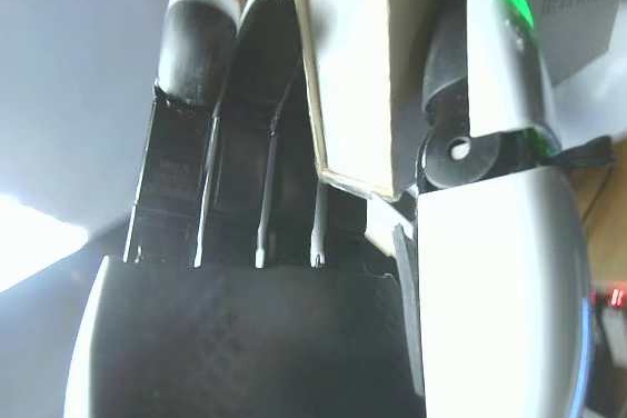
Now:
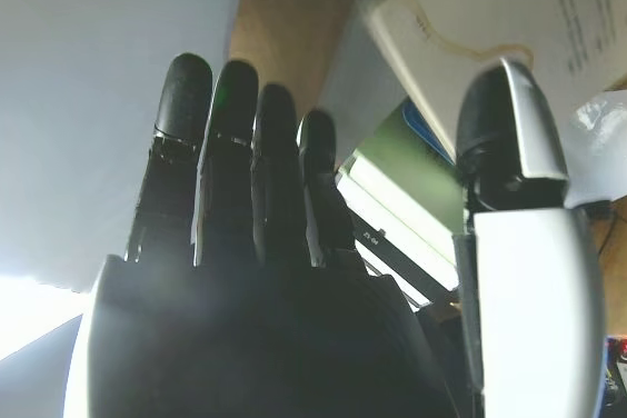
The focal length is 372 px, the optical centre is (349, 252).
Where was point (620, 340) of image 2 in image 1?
[607, 291]
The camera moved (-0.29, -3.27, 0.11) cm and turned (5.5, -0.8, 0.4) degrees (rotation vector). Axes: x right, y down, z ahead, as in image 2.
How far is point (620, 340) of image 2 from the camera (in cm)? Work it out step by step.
In image 1: (607, 291)
Lens distortion: too large to triangulate
Estimated depth ≈ 67.9 cm
